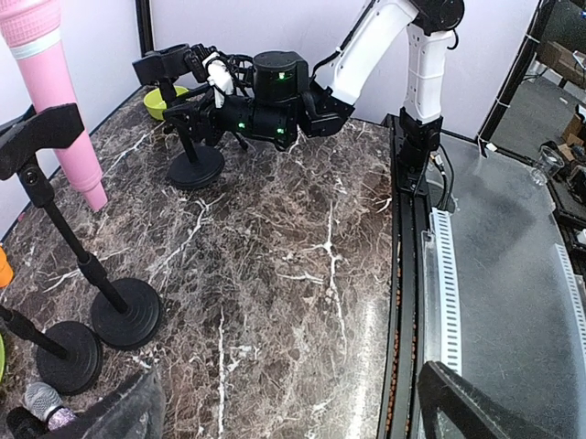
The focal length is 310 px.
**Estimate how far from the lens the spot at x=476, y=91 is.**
684 mm

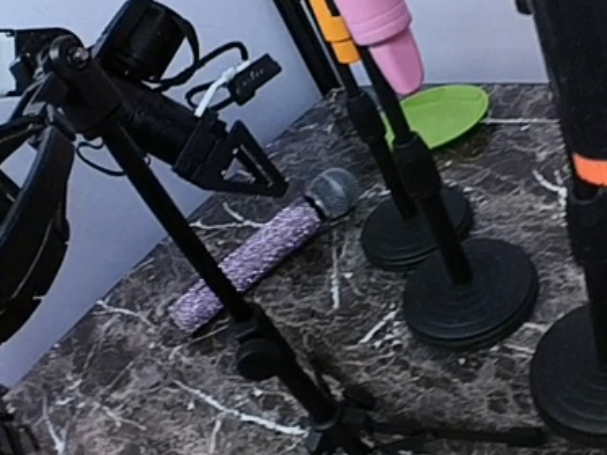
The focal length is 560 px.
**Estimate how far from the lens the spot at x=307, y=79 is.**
954 mm

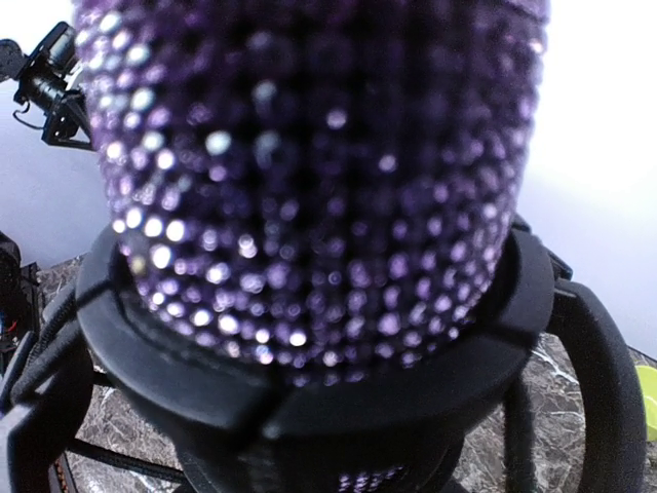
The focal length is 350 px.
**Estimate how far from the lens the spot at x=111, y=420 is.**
335 mm

